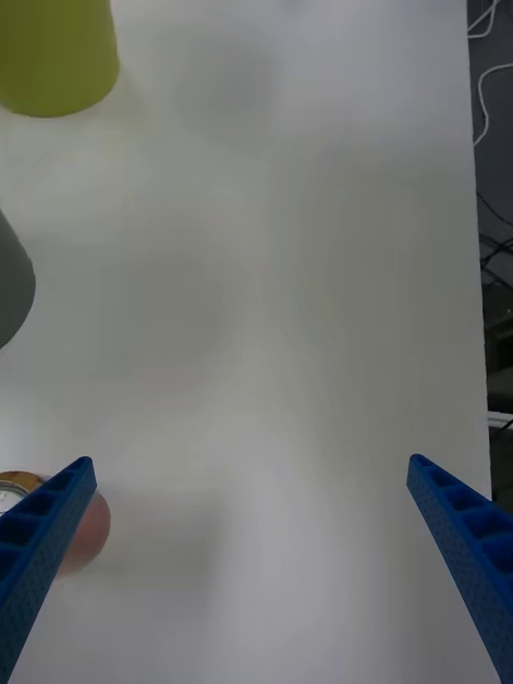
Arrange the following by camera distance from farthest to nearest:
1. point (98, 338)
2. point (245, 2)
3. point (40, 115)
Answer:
point (245, 2), point (40, 115), point (98, 338)

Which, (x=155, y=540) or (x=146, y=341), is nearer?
(x=155, y=540)

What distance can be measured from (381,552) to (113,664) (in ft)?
0.716

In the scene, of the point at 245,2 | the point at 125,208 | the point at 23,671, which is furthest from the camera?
the point at 245,2

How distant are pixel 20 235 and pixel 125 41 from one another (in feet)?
0.991

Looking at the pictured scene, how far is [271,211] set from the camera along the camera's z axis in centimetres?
45.8

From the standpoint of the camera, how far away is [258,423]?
0.375m

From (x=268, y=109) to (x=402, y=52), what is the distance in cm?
21.5

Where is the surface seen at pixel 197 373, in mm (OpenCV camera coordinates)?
(-53, 28, 386)

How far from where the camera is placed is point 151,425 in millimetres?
366

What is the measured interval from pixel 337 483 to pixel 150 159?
386 mm

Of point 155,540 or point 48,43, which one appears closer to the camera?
point 155,540

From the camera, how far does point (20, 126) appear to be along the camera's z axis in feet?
1.559

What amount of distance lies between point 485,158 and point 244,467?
1663 mm

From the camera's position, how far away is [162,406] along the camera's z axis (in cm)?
37.3

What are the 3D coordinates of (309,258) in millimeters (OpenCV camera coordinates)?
(55, -86, 441)

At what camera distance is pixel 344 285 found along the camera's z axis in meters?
0.433

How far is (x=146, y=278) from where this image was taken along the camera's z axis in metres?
0.417

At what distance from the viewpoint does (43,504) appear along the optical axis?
12.0cm

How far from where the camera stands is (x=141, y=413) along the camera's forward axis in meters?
0.369

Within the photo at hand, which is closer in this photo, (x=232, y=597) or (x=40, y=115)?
(x=232, y=597)

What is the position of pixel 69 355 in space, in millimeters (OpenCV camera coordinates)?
(-169, 12, 383)

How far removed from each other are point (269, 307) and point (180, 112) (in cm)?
27.0
